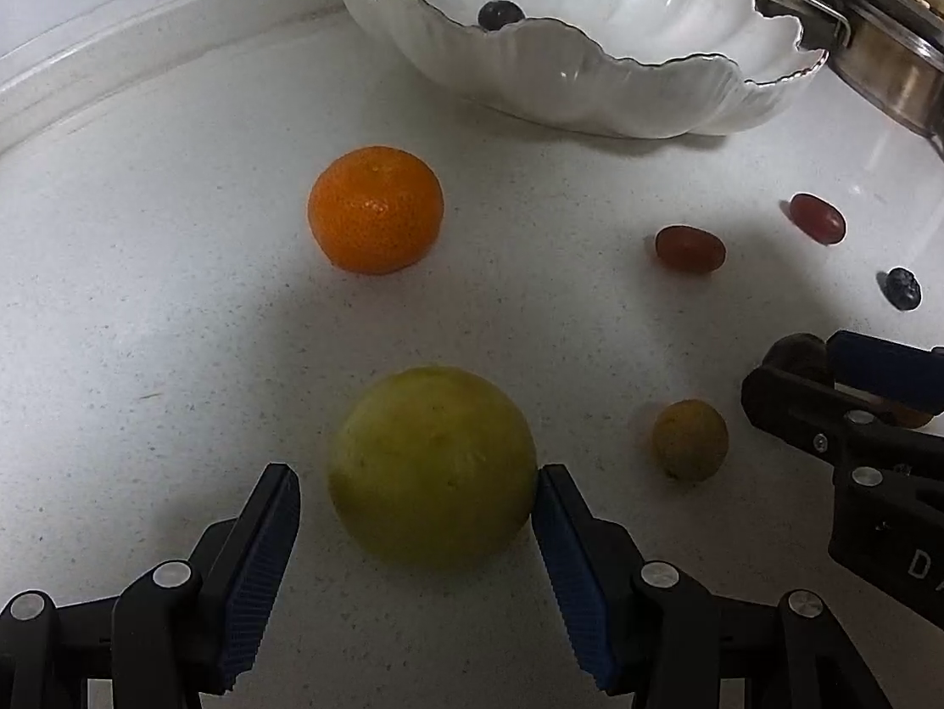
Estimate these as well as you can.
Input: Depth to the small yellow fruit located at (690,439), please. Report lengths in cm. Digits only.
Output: 12.5
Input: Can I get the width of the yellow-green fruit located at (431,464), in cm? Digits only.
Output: 4.4
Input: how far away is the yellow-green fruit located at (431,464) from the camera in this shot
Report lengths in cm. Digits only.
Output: 9.8
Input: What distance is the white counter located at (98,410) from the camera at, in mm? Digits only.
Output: 149
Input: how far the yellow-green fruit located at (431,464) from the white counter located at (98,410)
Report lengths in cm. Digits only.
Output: 11.9
